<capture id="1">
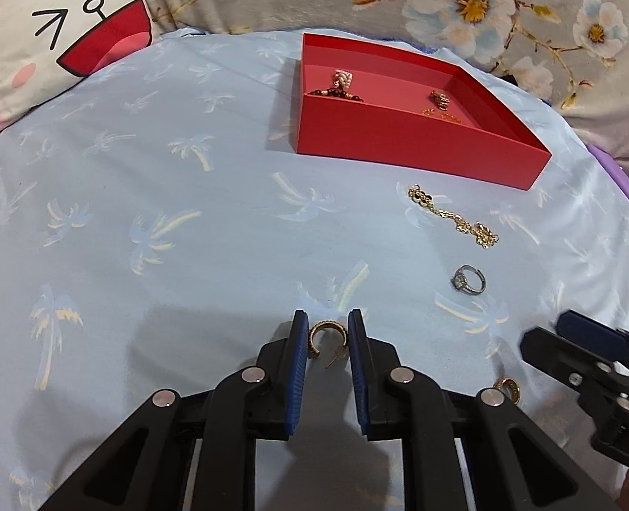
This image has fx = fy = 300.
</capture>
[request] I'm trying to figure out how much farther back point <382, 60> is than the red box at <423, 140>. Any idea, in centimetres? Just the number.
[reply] 14.2
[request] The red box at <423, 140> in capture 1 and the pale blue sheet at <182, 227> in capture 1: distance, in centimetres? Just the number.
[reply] 17.8
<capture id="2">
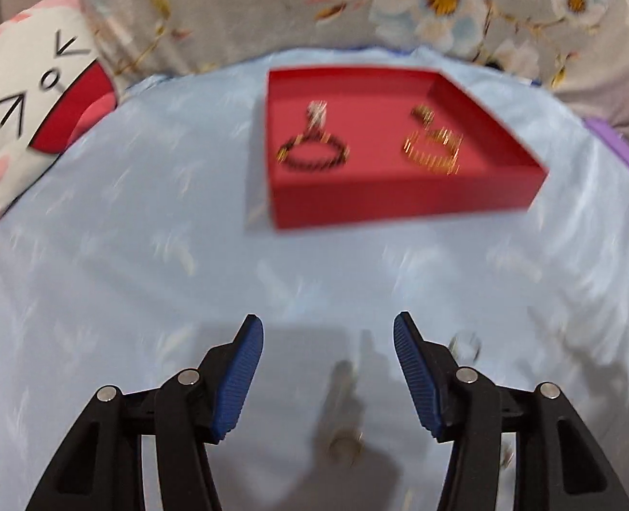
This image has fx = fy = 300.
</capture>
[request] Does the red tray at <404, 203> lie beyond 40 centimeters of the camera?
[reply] nope
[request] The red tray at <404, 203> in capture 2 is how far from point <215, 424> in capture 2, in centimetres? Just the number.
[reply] 18.6
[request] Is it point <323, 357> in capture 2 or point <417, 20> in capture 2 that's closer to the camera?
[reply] point <323, 357> in capture 2
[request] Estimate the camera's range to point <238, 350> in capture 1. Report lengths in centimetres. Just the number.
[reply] 11.9
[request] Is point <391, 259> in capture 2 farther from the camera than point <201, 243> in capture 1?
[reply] yep
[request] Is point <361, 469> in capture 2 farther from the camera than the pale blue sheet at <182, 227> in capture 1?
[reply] nope
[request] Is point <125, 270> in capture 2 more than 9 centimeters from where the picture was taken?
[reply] yep
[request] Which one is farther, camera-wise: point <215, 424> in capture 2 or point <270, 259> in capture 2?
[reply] point <270, 259> in capture 2
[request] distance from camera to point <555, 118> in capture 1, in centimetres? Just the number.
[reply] 38.8
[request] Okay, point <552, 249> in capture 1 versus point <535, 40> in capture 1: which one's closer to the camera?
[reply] point <552, 249> in capture 1
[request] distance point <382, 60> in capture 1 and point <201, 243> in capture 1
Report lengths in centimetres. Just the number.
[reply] 36.5
